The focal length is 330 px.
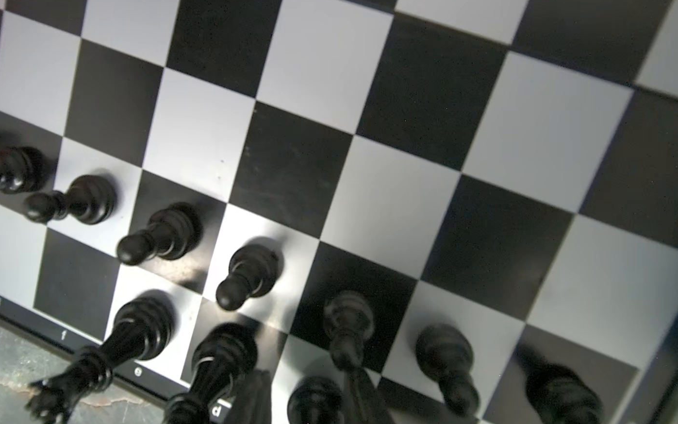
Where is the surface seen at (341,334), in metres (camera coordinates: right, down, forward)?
(0.000, 0.030, 0.086)

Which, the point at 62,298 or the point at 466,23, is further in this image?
the point at 62,298

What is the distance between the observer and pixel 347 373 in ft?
0.299

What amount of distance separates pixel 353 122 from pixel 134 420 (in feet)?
0.490

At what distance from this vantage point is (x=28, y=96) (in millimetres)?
101

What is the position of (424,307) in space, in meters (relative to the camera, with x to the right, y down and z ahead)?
(0.025, 0.026, 0.102)

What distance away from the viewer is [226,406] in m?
0.112

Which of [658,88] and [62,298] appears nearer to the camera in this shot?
[658,88]

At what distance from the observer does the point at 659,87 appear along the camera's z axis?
0.292ft

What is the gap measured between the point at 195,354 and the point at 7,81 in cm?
11.0

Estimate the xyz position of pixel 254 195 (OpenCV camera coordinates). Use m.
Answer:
(-0.027, -0.005, 0.100)

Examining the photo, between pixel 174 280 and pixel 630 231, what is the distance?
134 millimetres

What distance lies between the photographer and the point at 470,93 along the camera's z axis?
92 mm

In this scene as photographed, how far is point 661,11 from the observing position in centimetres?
8.6

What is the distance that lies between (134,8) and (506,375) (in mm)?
154

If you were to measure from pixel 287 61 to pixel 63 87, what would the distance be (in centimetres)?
7.8

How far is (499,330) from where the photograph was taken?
0.333 feet

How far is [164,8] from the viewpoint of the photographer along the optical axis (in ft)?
0.305

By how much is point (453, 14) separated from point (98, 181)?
117 millimetres

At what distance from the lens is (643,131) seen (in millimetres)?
91

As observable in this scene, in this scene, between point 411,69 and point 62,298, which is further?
point 62,298
